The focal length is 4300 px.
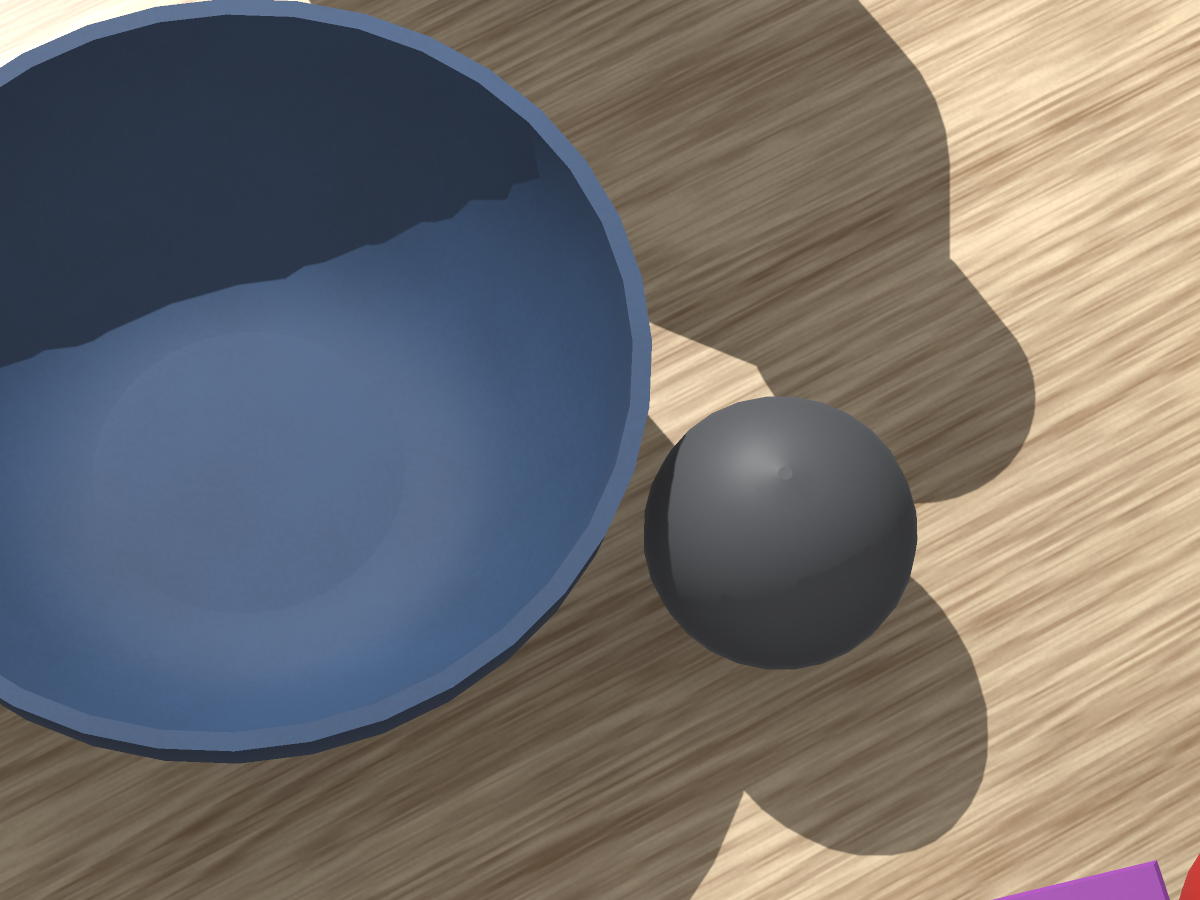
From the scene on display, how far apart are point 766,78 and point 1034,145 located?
0.05 m

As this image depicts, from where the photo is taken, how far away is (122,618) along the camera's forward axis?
684 millimetres

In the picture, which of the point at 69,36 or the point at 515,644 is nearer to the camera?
the point at 515,644

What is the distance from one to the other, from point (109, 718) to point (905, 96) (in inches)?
7.03

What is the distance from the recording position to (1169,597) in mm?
691

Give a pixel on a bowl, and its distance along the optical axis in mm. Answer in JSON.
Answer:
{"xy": [293, 378], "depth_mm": 704}

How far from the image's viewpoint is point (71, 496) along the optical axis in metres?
0.69

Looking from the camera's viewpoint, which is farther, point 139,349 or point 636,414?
point 139,349

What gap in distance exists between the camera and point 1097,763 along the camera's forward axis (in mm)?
678

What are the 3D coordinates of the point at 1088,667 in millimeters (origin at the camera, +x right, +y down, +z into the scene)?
(78, 35, 686)

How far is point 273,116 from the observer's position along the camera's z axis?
0.70m

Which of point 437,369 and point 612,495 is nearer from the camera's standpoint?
point 612,495

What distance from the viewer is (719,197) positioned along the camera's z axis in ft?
2.37

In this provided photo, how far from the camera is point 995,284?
71.6 cm

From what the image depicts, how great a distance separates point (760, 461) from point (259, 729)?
8.7cm

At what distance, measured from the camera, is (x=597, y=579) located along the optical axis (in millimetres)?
692

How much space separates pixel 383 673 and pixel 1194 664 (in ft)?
0.42

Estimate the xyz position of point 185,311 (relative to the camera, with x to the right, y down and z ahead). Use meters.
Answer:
(-0.068, -0.023, 0.709)
